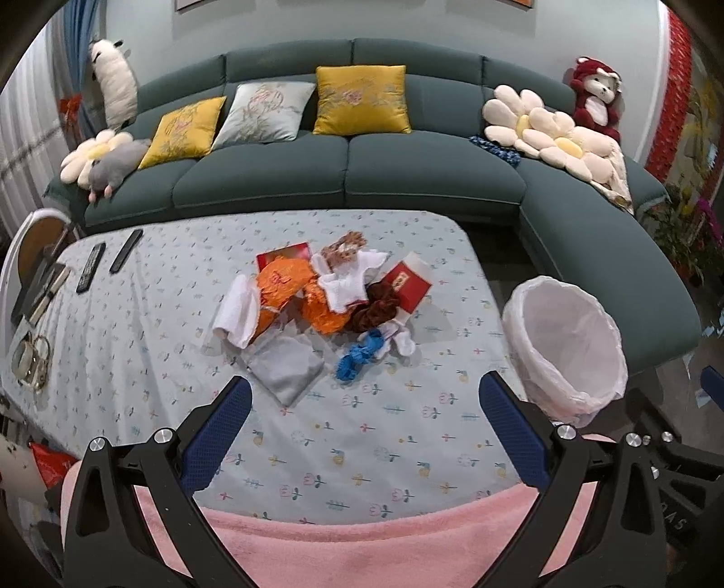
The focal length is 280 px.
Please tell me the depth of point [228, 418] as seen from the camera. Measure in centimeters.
Depth: 9.0 cm.

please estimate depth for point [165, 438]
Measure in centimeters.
Looks like 6.1 cm.

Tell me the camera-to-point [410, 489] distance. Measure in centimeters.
The depth is 24.8 cm.

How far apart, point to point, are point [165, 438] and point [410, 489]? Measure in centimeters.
approx 27.6 cm

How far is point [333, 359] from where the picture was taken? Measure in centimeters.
Around 35.8 cm.

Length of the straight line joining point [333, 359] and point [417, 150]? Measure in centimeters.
Approximately 91.1 cm.

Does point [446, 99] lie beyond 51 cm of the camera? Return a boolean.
True

